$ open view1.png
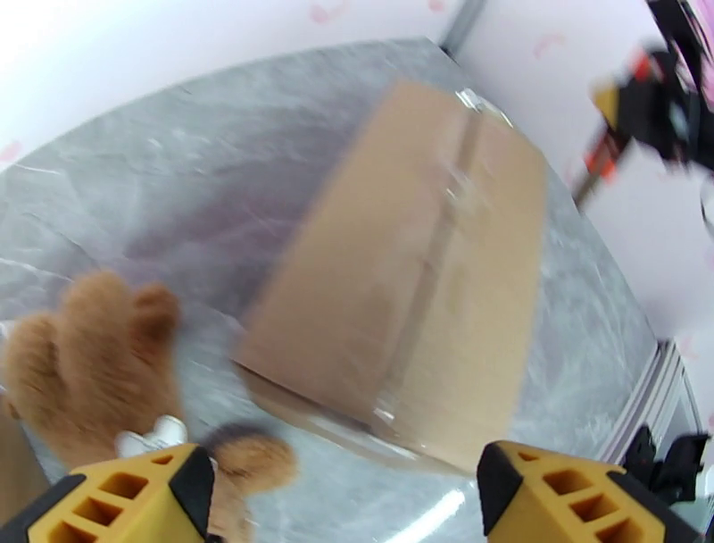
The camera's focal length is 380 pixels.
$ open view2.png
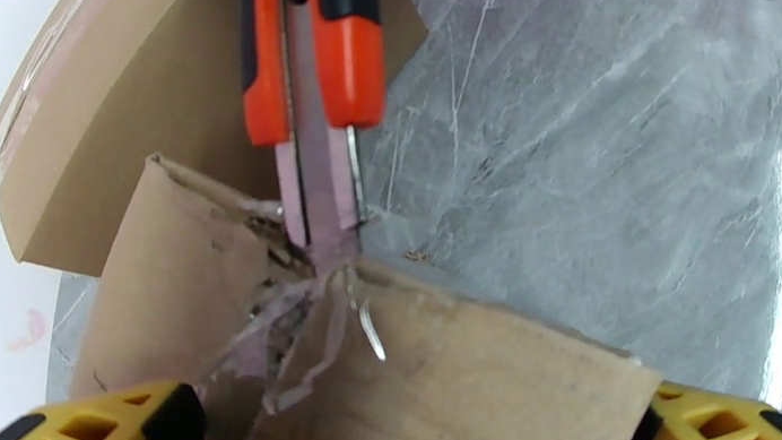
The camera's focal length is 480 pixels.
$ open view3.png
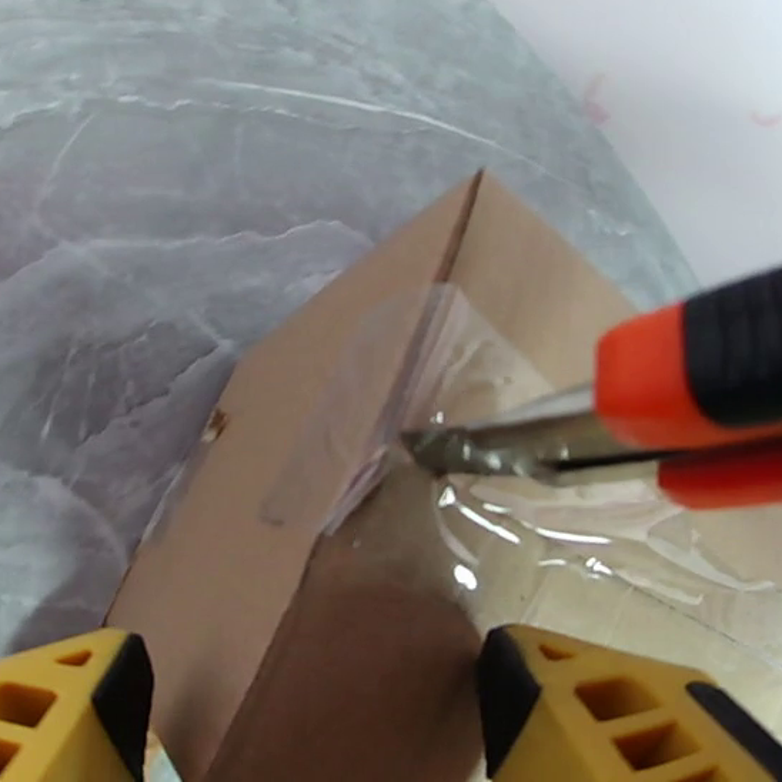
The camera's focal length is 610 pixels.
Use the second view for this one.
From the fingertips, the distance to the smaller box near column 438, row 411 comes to 1.6 centimetres.
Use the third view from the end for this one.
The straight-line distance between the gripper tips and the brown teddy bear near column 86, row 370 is 16.3 centimetres.
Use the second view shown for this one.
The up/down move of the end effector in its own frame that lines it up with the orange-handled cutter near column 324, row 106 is 5.6 centimetres up.
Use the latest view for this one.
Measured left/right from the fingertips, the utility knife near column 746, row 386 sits 3.3 centimetres to the right.
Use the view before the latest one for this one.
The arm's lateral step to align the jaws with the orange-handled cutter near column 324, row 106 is 1.7 centimetres to the left.
